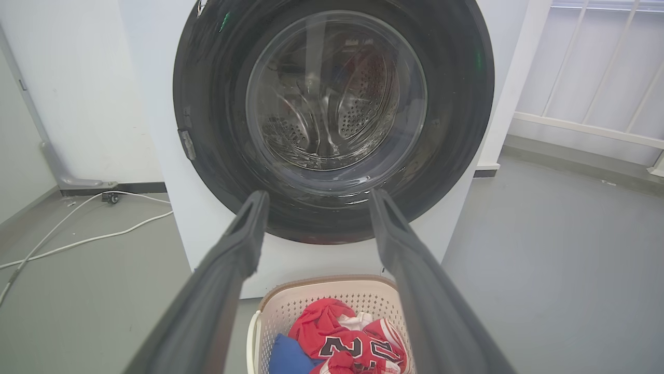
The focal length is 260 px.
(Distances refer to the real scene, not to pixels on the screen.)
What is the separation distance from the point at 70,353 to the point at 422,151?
0.846 metres

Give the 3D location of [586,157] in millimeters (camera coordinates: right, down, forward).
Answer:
(1533, -135, 1461)

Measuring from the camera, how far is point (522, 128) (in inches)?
66.29

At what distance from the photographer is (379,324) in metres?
0.520

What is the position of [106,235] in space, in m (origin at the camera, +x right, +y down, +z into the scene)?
(-0.757, 0.187, 0.840)

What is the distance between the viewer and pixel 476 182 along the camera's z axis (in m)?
1.228

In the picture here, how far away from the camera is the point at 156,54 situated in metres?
0.350

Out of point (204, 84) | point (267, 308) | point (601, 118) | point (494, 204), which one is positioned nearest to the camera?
point (204, 84)

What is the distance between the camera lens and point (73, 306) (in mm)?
609

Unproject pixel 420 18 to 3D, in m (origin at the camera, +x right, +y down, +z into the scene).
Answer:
(0.124, -0.223, 0.346)

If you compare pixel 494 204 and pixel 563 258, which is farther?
pixel 494 204

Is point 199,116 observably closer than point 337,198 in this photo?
Yes

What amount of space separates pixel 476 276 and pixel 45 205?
1.541 m

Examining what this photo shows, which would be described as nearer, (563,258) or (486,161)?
(563,258)

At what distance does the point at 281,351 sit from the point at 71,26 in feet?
3.593

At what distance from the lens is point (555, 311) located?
64.6 centimetres

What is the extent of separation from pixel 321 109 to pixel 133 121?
839 mm

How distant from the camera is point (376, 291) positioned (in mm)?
550

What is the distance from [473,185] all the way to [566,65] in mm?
987

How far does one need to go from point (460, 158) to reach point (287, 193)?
31.3 cm

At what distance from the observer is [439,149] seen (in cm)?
44.5

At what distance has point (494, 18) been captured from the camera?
15.21 inches

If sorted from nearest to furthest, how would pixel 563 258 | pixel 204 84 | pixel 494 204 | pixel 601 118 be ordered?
pixel 204 84, pixel 563 258, pixel 494 204, pixel 601 118
